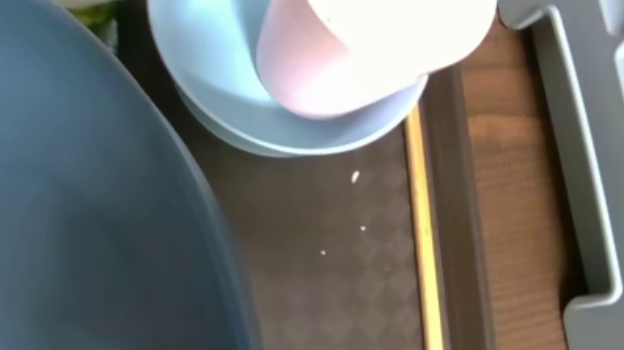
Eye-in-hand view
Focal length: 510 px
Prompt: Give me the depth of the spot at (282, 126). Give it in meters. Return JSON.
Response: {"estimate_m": 0.226}

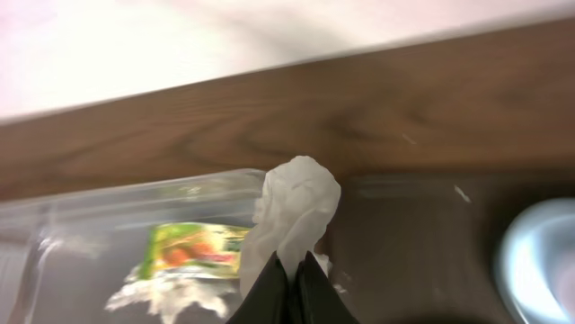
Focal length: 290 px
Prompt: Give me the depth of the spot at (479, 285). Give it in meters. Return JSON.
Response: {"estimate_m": 0.260}

